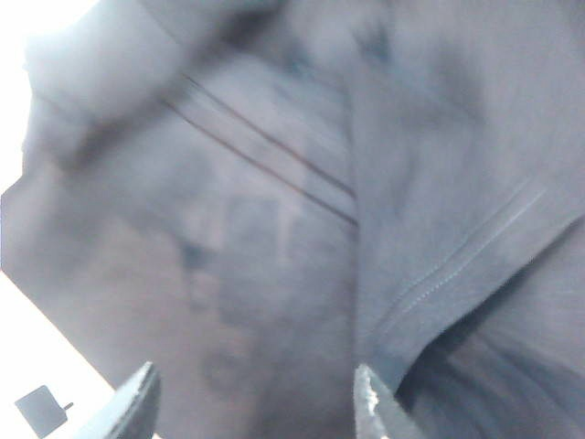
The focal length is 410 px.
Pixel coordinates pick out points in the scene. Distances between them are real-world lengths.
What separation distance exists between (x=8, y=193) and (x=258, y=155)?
24.0 centimetres

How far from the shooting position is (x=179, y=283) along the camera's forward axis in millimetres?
254

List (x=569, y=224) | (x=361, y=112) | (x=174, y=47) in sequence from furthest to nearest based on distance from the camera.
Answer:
1. (x=174, y=47)
2. (x=361, y=112)
3. (x=569, y=224)

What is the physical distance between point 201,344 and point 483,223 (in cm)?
16.7

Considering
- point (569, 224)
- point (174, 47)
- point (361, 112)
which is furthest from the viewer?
point (174, 47)

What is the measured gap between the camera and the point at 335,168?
8.19 inches

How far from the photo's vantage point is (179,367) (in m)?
0.249

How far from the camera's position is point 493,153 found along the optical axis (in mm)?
172

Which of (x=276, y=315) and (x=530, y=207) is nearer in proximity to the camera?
(x=530, y=207)

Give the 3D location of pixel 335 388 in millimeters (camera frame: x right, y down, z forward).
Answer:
(18, 83, 203)

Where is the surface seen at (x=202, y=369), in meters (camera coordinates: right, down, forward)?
(-0.055, 0.088, 0.241)

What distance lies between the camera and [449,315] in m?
0.178

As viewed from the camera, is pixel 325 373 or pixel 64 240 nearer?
pixel 325 373

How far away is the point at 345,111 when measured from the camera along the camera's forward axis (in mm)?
207

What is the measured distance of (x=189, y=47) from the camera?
0.835ft

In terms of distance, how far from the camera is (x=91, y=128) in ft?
0.969

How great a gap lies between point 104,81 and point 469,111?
0.777 feet

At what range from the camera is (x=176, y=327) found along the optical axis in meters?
0.253

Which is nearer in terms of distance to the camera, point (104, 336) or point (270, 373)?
point (270, 373)

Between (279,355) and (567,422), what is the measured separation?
0.128 meters

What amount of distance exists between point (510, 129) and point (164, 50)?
206 mm

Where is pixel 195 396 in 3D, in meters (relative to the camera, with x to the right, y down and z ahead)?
(-0.059, 0.103, 0.241)
